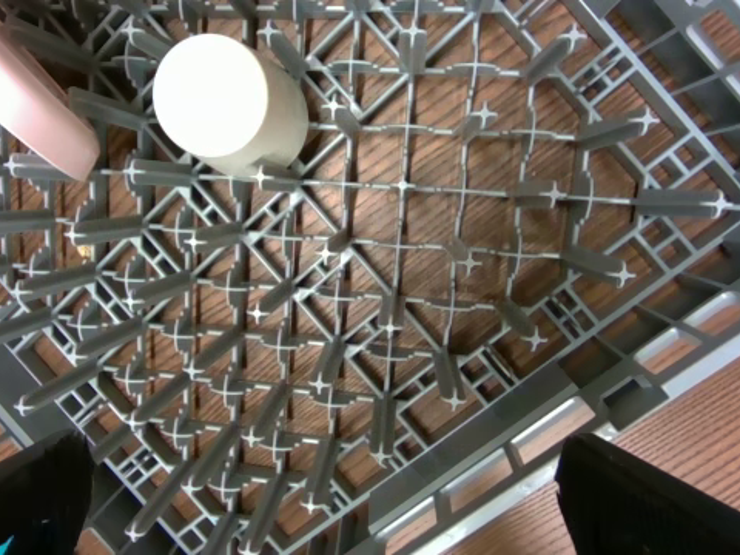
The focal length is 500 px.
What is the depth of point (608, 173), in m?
0.316
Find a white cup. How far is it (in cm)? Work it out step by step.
Pixel: (230, 108)
Endpoints: (198, 158), (259, 58)
Span in the image = √((259 − 198)² + (158 − 58)²) = 117 px
Actual span ≈ 5.6 cm
Depth = focal length × actual span ÷ span in the image = 500 × 5.6 ÷ 117 = 23.9 cm
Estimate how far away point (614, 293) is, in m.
0.321
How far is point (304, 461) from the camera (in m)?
0.374
